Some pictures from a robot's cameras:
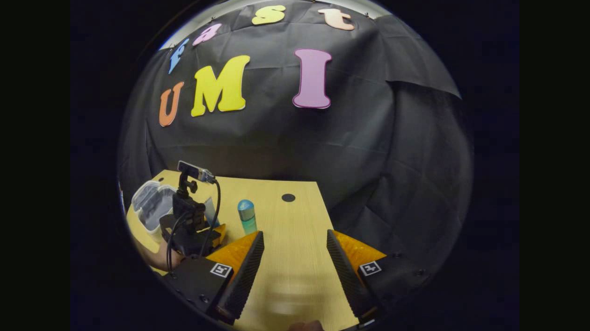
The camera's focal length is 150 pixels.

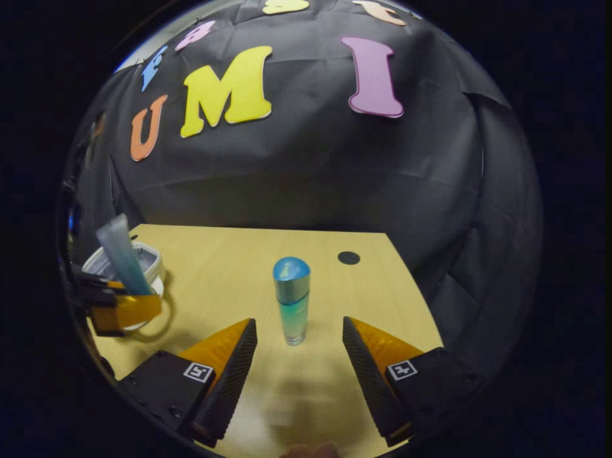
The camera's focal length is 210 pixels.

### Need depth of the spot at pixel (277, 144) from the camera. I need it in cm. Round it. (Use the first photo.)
Its depth is about 73 centimetres.

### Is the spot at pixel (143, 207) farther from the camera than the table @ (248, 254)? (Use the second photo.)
yes

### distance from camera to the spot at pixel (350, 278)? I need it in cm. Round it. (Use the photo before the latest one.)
7 centimetres, roughly.

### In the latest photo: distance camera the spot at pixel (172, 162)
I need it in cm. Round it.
Roughly 67 centimetres.

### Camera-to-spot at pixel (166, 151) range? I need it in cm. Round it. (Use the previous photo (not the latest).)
Roughly 73 centimetres from the viewpoint.

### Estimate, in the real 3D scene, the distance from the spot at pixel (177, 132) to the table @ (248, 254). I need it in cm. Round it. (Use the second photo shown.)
~61 centimetres

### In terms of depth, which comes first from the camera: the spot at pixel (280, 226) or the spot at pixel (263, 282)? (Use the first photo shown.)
I'd say the spot at pixel (263, 282).

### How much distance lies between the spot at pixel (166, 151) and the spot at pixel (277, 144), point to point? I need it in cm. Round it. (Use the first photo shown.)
About 74 centimetres.

